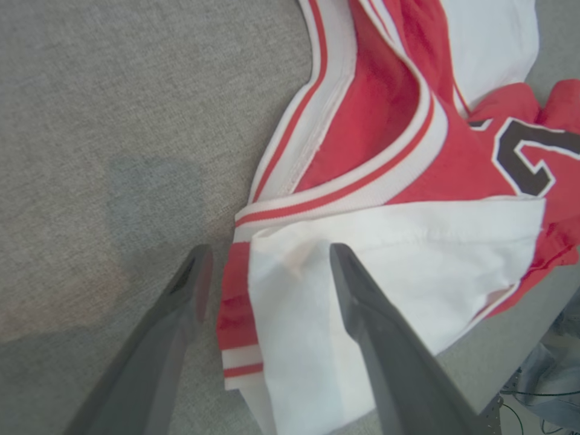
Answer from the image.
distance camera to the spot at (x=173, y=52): 129 mm.
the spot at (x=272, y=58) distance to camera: 150 mm.
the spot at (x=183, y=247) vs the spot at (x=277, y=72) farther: The spot at (x=277, y=72).
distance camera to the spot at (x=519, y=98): 194 mm.
